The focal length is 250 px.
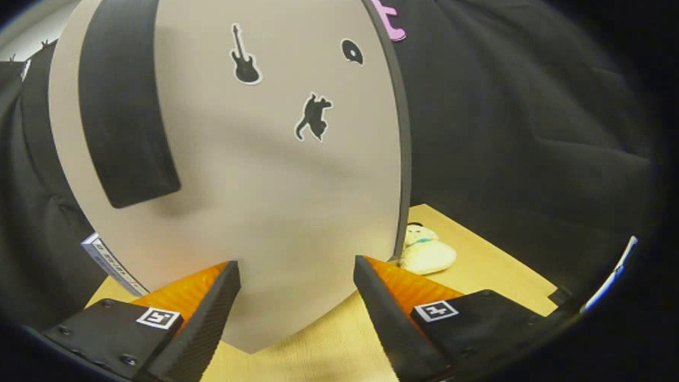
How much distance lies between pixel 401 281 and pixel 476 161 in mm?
1055

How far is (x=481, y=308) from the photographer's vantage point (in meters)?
0.079

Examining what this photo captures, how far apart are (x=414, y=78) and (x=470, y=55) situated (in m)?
0.351

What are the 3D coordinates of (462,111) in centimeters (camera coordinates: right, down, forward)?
(52.1, -35.8, 88.1)

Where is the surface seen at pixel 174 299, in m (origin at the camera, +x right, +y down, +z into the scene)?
(-0.072, 0.060, 0.085)

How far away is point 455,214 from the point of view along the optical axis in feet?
3.519

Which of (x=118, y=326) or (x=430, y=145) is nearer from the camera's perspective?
(x=118, y=326)

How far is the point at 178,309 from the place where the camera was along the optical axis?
0.257ft

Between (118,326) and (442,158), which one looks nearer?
(118,326)

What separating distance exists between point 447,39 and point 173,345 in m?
1.165

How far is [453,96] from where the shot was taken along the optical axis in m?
0.855

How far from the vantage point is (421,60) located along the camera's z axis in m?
0.779

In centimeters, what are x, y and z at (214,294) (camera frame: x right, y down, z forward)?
(-5.8, 6.0, 10.1)

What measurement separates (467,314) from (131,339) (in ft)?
0.393

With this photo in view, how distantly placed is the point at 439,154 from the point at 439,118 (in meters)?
0.164

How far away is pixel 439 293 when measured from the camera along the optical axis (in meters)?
0.105

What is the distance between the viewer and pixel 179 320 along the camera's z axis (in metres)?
0.067

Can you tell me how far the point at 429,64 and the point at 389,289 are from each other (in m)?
0.962

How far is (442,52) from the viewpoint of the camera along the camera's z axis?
2.569 feet

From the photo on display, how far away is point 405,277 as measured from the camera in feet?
0.410
